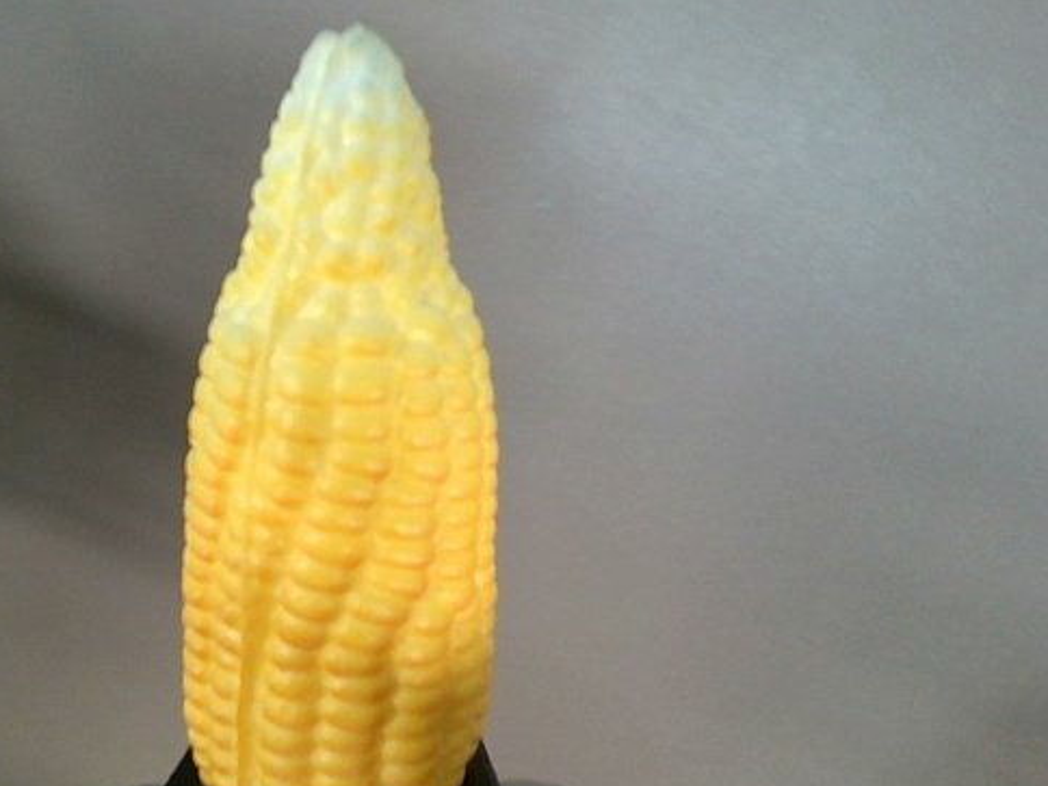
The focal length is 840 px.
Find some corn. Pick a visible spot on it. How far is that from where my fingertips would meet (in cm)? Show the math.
Where the fingertips would meet: pixel (344, 737), depth ≈ 16.4 cm
Corn: pixel (338, 559), depth ≈ 9.8 cm
Ahead = object depth − fingertip depth = 9.8 − 16.4 = -6.6 cm
Right of the fingertips ≈ 0.4 cm
Down from the fingertips ≈ -4.5 cm
Total distance = √(ahead² + right² + down²) = √((-6.6)² + 0.4² + (-4.5)²) = 8.0 cm
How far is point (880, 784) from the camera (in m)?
0.431
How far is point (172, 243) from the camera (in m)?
0.366
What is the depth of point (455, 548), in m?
0.101
